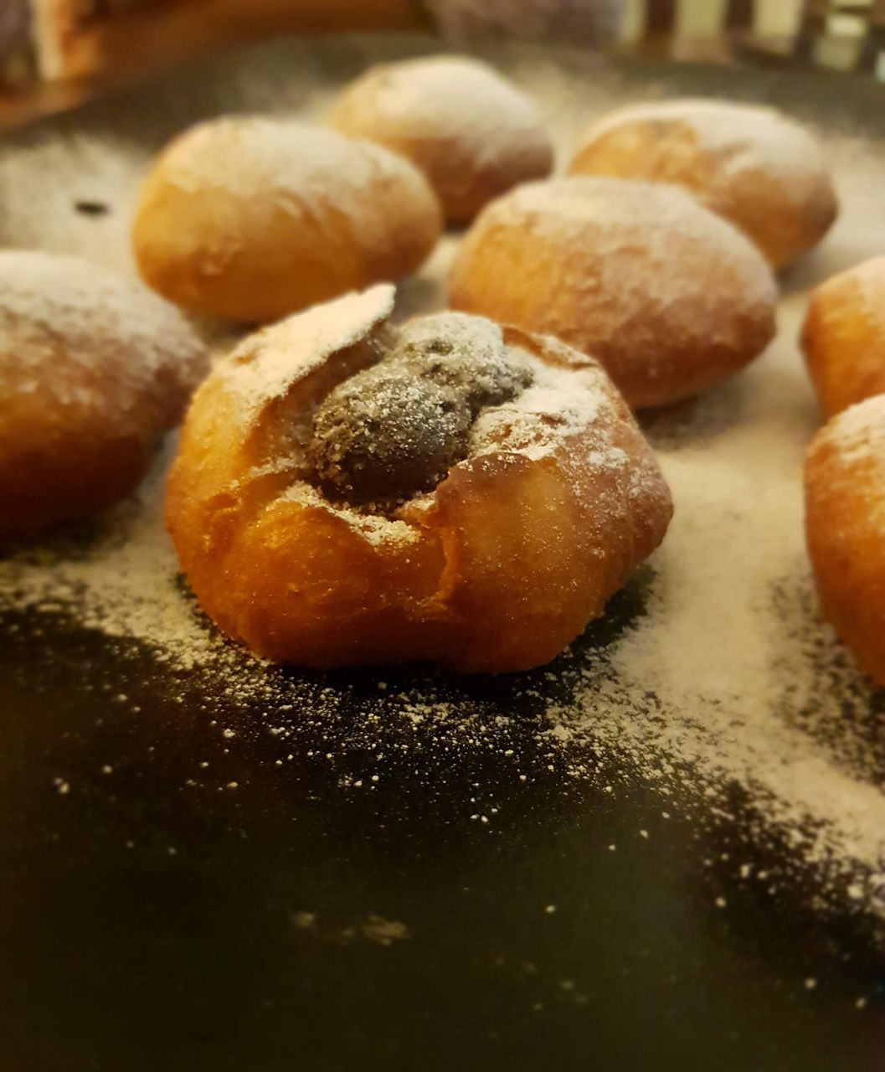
I'd like the distance from the camera to the round fried dough ball at pixel (414, 501). Answer in inches. Digits only.
Answer: 7.5
I'd like the distance from the camera to the dark poppy seed filling at pixel (413, 409). Answer in inches. Digits only.
Answer: 7.4
I'd like the distance from the camera to the blurred background doughnut at pixel (279, 218). Answer in inches. Digits only.
Answer: 10.3
I'd like the distance from the camera to the spot at pixel (288, 655). Answer in inches. Digits only.
Answer: 7.7
I'd like the distance from the camera to the spot at pixel (693, 363). Answer in inches. Digits only.
Answer: 9.4
